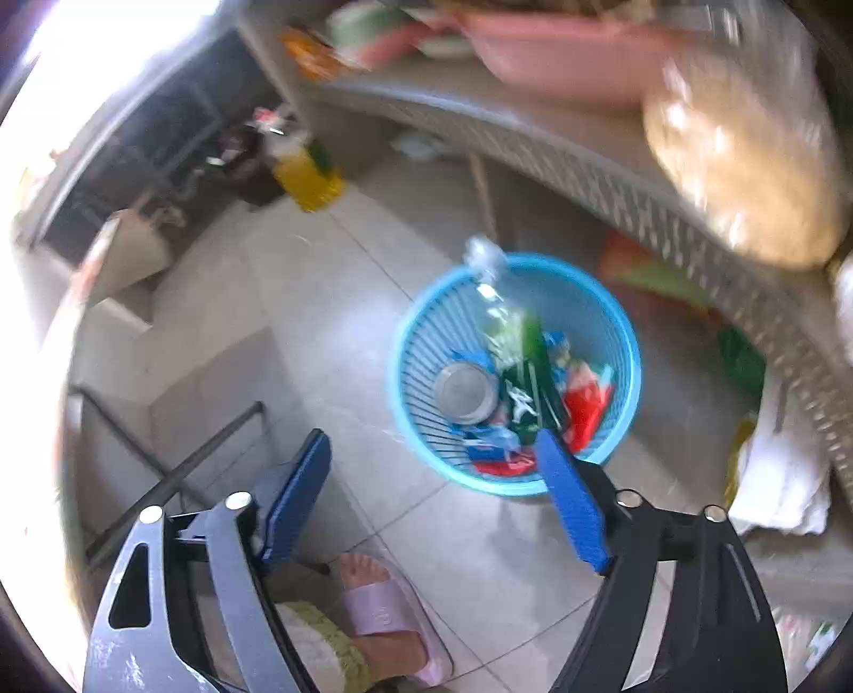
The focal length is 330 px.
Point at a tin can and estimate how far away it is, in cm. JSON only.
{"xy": [465, 392], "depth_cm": 30.4}
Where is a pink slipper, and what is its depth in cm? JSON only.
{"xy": [389, 608], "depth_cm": 34.1}
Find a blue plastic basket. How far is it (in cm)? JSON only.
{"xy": [613, 331], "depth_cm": 29.4}
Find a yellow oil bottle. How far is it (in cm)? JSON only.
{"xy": [310, 176], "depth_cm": 75.5}
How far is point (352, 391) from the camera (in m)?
0.56
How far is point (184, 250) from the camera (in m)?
1.12
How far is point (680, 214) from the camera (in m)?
0.15
